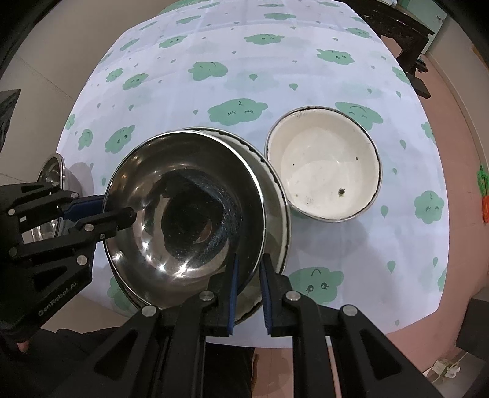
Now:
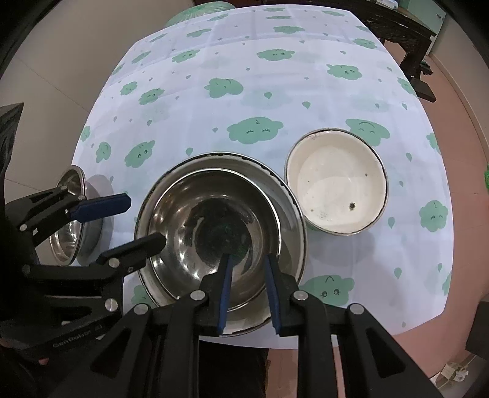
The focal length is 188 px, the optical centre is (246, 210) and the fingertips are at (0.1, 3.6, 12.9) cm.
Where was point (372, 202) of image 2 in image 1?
[364, 188]
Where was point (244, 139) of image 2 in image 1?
[225, 121]
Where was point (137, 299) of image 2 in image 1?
[113, 290]
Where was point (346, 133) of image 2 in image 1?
[335, 112]
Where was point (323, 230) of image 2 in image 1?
[308, 215]
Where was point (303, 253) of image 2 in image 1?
[286, 240]
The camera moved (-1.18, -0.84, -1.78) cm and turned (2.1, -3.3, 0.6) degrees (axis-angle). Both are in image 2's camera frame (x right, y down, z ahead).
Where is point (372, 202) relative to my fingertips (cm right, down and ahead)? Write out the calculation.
Match in image 1: (364, 188)
Lens distortion: too large to triangulate
Depth ≈ 17.0 cm
Right of the camera ≈ 13.6 cm
Down from the camera ≈ -0.8 cm
Offset = (right, down, depth) − fingertips = (13.6, -0.8, 17.0) − (0.1, 3.6, 12.9) = (13.5, -4.4, 4.1) cm
Between the fingers? no
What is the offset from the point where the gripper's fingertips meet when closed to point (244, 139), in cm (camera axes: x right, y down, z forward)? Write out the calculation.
Match in image 1: (225, 121)
Lens distortion: small
Corrected for the turn = (225, 121) rotated by (-2.1, 3.3, -0.6) degrees = (235, 130)
Parallax in x = 235 − 244 = -9 px, too small to triangulate
Depth ≈ 23.3 cm
Right of the camera ≈ -0.2 cm
Down from the camera ≈ -9.2 cm
Offset = (right, down, depth) − fingertips = (-0.2, -9.2, 23.3) − (0.1, 3.6, 12.9) = (-0.3, -12.8, 10.4) cm
Between the fingers? no
